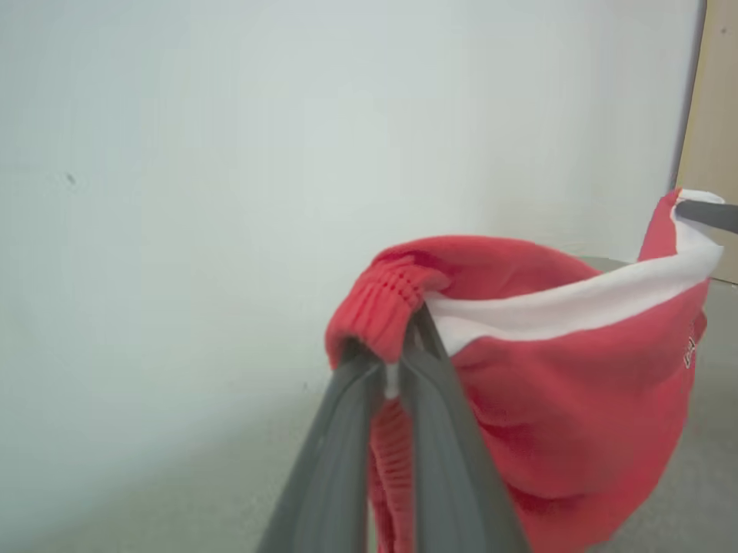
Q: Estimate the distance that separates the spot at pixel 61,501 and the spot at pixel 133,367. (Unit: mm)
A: 162mm.
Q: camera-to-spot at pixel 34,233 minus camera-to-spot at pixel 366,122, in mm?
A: -162mm.
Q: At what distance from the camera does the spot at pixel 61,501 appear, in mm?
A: 396mm.
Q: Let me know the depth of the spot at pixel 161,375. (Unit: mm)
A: 431mm.
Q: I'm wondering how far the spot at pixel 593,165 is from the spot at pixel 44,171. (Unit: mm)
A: 967mm.
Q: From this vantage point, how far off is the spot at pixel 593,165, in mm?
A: 845mm.
